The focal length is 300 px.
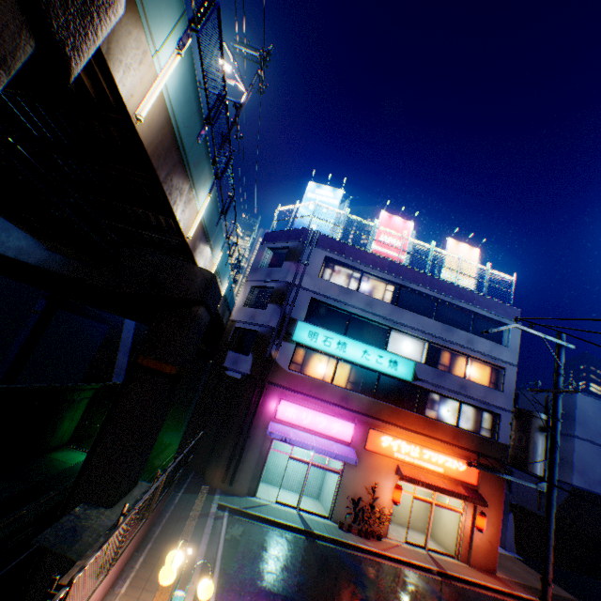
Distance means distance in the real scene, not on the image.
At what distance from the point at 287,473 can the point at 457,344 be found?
13.7 meters

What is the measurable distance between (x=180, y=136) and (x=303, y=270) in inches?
462

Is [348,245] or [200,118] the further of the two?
[348,245]

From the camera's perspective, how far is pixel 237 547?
11.1 metres

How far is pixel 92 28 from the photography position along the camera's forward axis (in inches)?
129

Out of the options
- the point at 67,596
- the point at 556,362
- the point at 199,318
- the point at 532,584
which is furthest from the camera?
the point at 532,584

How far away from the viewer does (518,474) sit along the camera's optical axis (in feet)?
74.2

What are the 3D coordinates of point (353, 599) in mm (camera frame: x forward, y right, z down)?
(10289, 1817, 10241)

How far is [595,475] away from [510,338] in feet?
33.2

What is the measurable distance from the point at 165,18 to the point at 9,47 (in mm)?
4101

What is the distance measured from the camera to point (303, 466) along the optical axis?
19.3m

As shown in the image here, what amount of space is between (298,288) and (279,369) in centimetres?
492

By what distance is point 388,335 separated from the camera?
19.0m

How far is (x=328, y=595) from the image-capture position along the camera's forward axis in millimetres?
10031

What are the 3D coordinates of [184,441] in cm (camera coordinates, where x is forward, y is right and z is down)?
(1772, -684, 833)

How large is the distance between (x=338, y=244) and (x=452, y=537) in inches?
742

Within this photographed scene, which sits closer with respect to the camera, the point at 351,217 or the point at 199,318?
the point at 199,318

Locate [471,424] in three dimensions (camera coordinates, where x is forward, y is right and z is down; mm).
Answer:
(19000, 10836, 7867)

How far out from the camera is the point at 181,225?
31.9 feet

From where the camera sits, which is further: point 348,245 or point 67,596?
point 348,245

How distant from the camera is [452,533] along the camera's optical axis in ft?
57.9

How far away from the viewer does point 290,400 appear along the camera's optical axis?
17500 millimetres

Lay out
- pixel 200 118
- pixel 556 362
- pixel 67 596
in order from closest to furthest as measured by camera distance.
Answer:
pixel 67 596 → pixel 200 118 → pixel 556 362
